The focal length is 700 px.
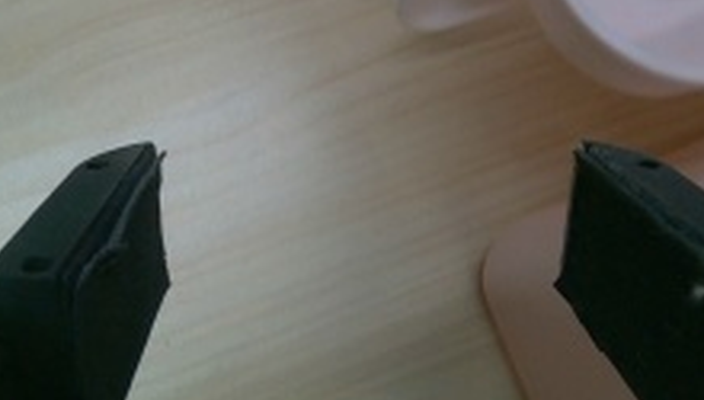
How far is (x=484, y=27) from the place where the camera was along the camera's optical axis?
25.6 cm

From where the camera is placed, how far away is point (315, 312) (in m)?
0.229

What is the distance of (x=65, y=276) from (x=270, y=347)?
16.1 centimetres

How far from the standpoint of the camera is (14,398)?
70 mm

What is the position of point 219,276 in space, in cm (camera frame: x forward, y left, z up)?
(22.4, 4.3, -2.4)

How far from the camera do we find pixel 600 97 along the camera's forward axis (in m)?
0.262

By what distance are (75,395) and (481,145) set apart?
0.647 ft

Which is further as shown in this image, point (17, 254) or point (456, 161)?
point (456, 161)

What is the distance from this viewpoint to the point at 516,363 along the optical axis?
0.769ft

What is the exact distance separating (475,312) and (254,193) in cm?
8.4

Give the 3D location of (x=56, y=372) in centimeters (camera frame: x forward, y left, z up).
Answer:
(7.0, 3.0, -1.7)

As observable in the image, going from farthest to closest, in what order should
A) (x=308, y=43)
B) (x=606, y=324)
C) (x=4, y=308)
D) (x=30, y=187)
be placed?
(x=308, y=43), (x=30, y=187), (x=606, y=324), (x=4, y=308)

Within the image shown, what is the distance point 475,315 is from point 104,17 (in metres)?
0.161

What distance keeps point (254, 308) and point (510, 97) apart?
118 millimetres

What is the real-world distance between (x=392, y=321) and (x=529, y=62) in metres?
0.107

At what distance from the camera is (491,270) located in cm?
23.9

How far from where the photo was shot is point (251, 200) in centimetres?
22.9

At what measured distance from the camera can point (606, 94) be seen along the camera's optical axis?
262 millimetres

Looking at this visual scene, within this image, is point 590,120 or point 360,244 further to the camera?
point 590,120

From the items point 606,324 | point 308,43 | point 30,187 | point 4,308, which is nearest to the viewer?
point 4,308

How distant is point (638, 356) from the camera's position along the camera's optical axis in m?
0.088

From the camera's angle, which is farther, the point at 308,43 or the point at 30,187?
the point at 308,43

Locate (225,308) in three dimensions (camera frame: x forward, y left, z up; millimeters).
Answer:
(223, 41, -34)
